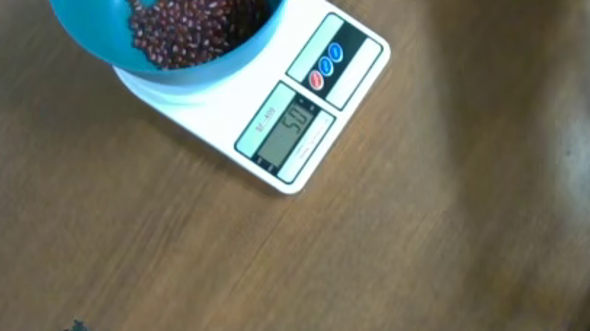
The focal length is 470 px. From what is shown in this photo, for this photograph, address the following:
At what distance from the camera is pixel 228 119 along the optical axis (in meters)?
0.383

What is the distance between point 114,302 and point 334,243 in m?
0.181

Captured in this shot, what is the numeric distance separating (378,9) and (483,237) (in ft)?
0.713

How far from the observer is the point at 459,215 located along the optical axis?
0.374 metres

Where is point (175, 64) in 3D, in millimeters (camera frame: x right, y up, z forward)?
(-91, 77, 373)

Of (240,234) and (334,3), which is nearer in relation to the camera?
(240,234)

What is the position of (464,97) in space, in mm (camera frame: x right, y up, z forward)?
(144, 57, 398)

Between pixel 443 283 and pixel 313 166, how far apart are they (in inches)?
5.49

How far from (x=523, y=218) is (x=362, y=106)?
0.529ft

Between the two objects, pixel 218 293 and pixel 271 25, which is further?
pixel 218 293

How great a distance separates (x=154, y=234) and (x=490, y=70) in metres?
0.314

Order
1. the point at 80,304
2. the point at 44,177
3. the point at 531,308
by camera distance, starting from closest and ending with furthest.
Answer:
the point at 531,308 < the point at 80,304 < the point at 44,177

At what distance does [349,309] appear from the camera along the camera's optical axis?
0.362 meters

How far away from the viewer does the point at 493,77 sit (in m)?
0.401

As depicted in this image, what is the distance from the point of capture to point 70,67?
16.88 inches

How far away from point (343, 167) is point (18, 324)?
11.32 inches

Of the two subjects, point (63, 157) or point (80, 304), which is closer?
point (80, 304)

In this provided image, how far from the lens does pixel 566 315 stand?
35.0cm

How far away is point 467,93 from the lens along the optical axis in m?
0.398

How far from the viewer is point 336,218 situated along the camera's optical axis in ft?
1.247

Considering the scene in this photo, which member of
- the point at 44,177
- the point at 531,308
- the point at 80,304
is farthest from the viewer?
the point at 44,177

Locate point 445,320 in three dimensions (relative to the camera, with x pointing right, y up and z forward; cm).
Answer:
(11.8, -12.1, 35.5)

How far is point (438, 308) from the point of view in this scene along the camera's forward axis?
35.8 centimetres
